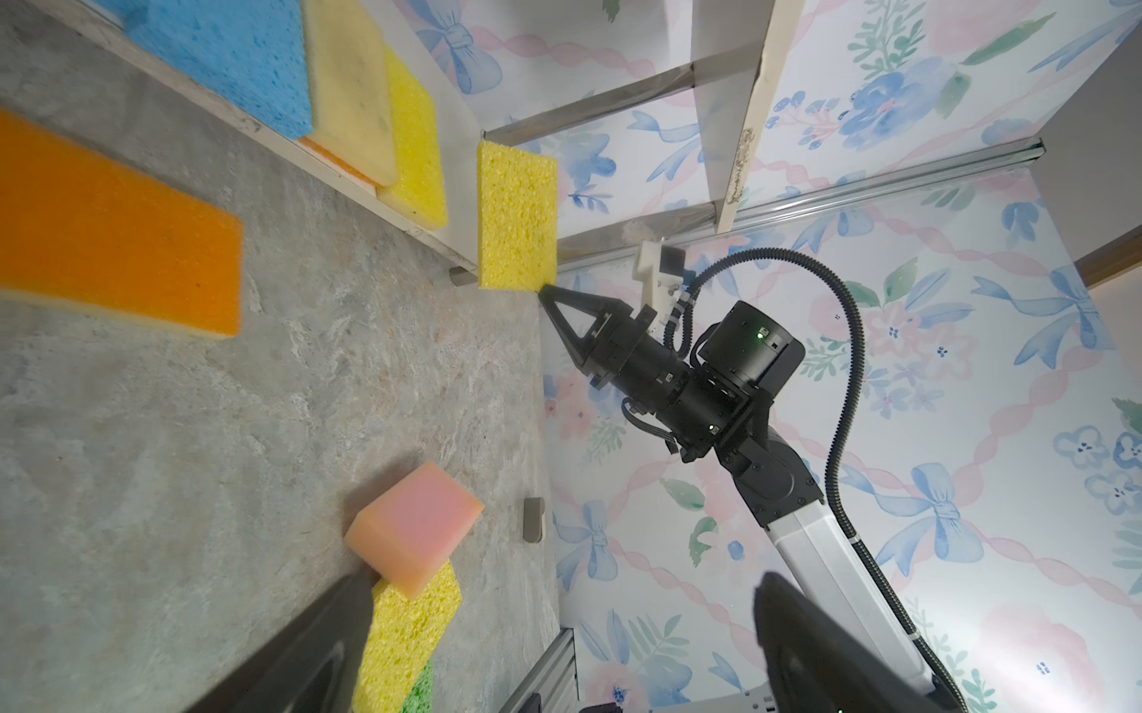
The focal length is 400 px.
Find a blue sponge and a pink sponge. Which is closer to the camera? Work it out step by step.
Blue sponge: at (232, 43), depth ≈ 19.2 cm
Pink sponge: at (406, 533), depth ≈ 31.2 cm
Depths: 19.2 < 31.2
Closer to the camera: blue sponge
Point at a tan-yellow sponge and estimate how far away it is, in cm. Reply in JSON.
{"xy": [517, 176], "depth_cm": 37.1}
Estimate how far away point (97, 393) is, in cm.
19.0
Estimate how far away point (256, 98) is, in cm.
20.3
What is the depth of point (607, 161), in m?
0.691
